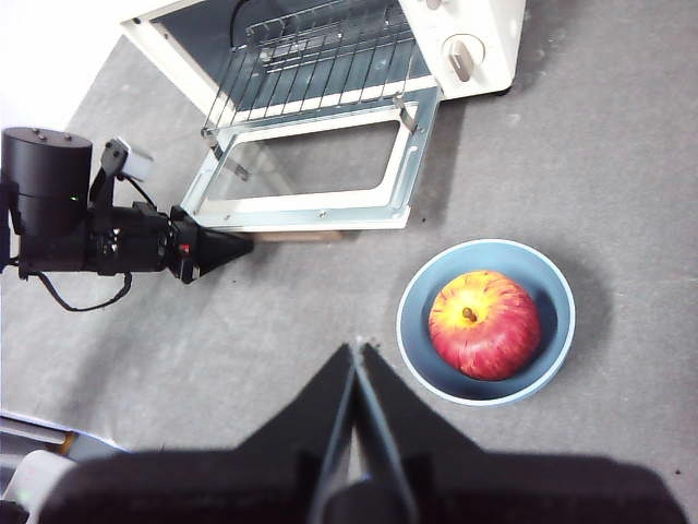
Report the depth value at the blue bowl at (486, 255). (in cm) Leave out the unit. 37.0
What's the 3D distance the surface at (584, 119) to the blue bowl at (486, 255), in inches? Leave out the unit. 6.9
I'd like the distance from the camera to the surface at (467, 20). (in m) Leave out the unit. 0.399
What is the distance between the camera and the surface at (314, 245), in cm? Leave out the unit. 51.3
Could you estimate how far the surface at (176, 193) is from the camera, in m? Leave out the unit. 0.669
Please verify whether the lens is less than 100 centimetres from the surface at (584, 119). Yes
